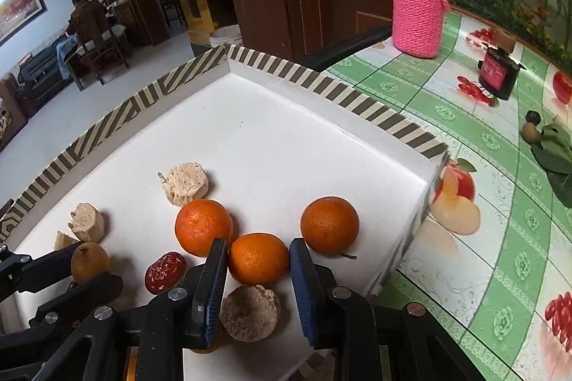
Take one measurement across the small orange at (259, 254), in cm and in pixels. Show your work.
Physical span ≈ 2.4 cm
Edges: (259, 232), (259, 284)
Span in pixels = 284 - 232 = 52 px
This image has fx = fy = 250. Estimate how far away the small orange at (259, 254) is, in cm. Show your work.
Distance = focal length * physical span / span in pixels = 250 * 2.4 / 52 = 11.5 cm
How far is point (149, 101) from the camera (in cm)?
20.3
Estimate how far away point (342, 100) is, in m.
0.168
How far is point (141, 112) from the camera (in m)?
0.203
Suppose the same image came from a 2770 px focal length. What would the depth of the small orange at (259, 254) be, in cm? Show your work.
Distance = focal length * physical span / span in pixels = 2770 * 2.4 / 52 = 127.8 cm
